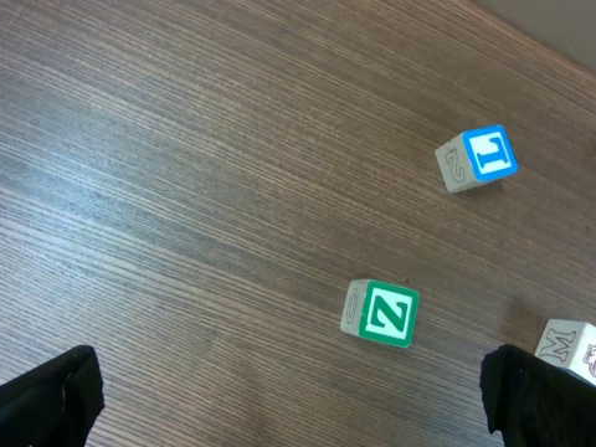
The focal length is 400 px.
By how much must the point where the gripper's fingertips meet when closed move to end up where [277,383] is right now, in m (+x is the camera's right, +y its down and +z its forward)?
(-0.011, 0.054, 0.128)

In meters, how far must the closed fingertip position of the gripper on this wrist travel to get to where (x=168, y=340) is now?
0.143

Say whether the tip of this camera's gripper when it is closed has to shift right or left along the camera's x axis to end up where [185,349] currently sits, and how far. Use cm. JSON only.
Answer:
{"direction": "left", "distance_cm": 6.0}

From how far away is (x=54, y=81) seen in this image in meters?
0.230

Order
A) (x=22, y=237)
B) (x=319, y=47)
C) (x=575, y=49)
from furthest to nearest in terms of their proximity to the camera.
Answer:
(x=575, y=49)
(x=319, y=47)
(x=22, y=237)

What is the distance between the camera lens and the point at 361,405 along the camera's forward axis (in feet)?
0.752

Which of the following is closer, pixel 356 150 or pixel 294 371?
pixel 294 371

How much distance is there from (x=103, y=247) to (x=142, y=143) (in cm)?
6.3

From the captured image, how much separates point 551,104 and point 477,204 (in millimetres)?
104

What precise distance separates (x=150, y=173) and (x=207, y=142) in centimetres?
3.8

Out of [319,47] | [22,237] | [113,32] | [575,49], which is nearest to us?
[22,237]

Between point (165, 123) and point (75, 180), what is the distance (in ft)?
0.195

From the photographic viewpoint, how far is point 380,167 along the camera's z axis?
0.848 ft

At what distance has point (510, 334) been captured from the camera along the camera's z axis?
0.834 feet

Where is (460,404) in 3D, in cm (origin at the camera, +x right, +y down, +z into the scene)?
(9.7, 10.9, 24.0)

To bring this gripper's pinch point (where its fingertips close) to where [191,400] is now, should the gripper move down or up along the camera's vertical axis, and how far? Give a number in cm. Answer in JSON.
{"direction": "down", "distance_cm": 6.0}

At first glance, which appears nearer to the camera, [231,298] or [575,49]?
[231,298]

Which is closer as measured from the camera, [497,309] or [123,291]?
[123,291]

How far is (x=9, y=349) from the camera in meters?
0.201

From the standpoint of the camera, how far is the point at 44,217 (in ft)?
0.707

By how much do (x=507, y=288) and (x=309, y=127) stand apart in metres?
0.165

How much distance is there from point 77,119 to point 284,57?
0.130 meters

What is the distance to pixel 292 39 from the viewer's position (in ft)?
0.863

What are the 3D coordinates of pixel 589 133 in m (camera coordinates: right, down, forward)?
(0.216, -0.067, 0.294)

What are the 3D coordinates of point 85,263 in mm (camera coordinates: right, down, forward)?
(-114, 22, 215)

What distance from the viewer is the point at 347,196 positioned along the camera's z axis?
0.250 m

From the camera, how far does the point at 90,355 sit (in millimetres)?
91
